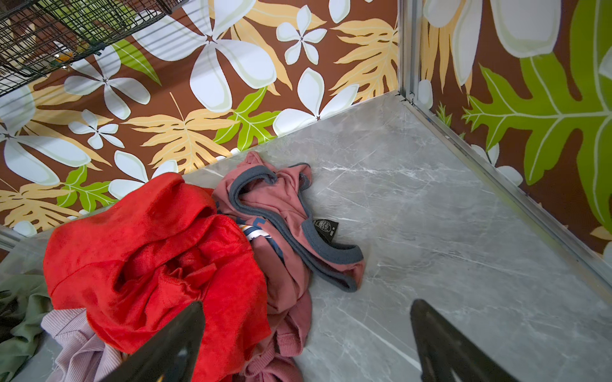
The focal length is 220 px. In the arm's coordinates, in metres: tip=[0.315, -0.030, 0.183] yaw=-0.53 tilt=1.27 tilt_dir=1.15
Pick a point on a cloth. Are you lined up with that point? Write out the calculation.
Cloth: pixel (154, 255)
Going straight down, the gripper lands at: (360, 369)
Gap right in the image ≈ -0.165 m
Gap up in the image ≈ 0.075 m
Image right, in the arm's axes = (cos(yaw), sin(yaw)) = (cos(-0.53), sin(-0.53)) = (0.863, -0.506)
Image up, in the arm's axes = (-sin(yaw), cos(yaw)) = (0.506, 0.863)
Move = gap right * image right + gap up * image up = -0.165 * (0.863, -0.506) + 0.075 * (0.506, 0.863) = (-0.104, 0.148) m
Target = tip + move = (0.315, -0.030) + (-0.104, 0.148) = (0.211, 0.118) m
Distance to move = sqrt((-0.104)^2 + 0.148^2) = 0.181 m
Lined up (within 0.02 m)? 0.181 >= 0.02, so no
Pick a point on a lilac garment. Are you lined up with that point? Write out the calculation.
Lilac garment: pixel (86, 361)
Going straight down, the gripper lands at: (360, 369)
Gap right in the image ≈ -0.282 m
Gap up in the image ≈ 0.011 m
Image right, in the arm's axes = (cos(yaw), sin(yaw)) = (cos(-0.53), sin(-0.53)) = (0.863, -0.506)
Image up, in the arm's axes = (-sin(yaw), cos(yaw)) = (0.506, 0.863)
Move = gap right * image right + gap up * image up = -0.282 * (0.863, -0.506) + 0.011 * (0.506, 0.863) = (-0.238, 0.152) m
Target = tip + move = (0.315, -0.030) + (-0.238, 0.152) = (0.077, 0.122) m
Distance to move = sqrt((-0.238)^2 + 0.152^2) = 0.282 m
Lined up (within 0.02 m)? 0.282 >= 0.02, so no
